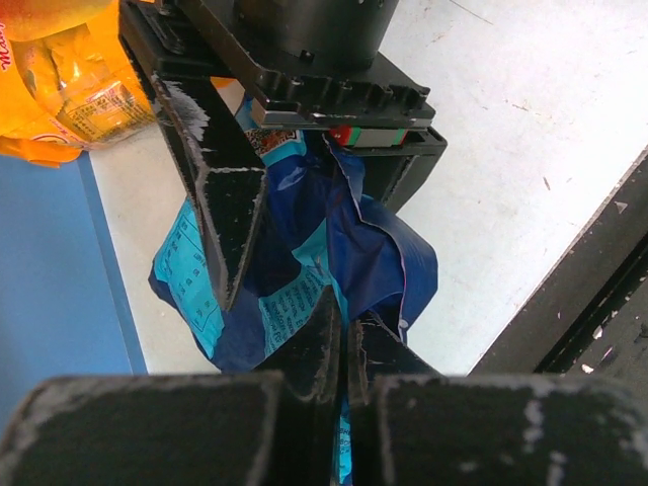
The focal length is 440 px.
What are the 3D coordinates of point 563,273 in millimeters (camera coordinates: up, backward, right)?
(-15, -202, 115)

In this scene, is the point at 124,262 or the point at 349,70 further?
the point at 124,262

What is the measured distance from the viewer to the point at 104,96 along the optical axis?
256 millimetres

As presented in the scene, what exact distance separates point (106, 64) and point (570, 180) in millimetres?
249

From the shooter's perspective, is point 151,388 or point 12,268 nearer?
point 151,388

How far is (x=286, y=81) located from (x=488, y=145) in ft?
0.408

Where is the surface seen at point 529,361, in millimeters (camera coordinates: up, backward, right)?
(-58, -207, 101)

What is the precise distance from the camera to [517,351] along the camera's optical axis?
0.685ft

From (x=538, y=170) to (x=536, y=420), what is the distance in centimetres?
20.3

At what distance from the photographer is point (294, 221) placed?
0.147 meters

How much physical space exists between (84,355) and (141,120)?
0.165 metres

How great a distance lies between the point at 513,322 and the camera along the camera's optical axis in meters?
0.210

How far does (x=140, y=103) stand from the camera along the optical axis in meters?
0.261

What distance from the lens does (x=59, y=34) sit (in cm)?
24.5

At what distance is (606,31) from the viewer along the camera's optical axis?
19.6 centimetres

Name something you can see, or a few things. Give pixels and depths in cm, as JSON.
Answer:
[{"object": "blue candy bag", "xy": [325, 224], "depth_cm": 13.4}]

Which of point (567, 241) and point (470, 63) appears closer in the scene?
point (567, 241)

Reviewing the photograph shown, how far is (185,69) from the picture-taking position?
16.0 centimetres
